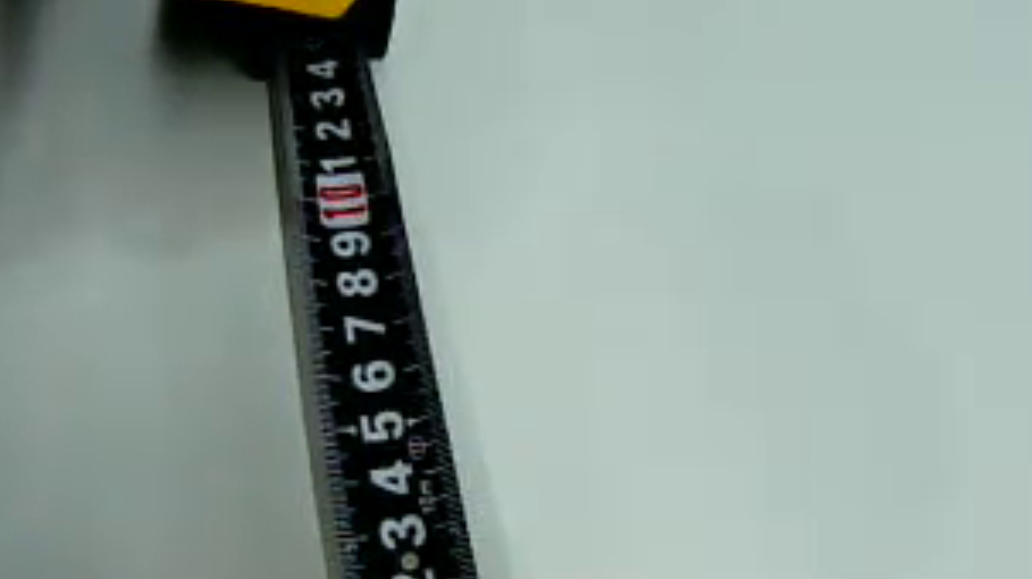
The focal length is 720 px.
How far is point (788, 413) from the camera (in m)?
0.14
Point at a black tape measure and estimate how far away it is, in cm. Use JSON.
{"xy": [396, 519], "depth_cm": 11.2}
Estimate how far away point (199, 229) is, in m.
0.16
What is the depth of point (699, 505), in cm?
13.1
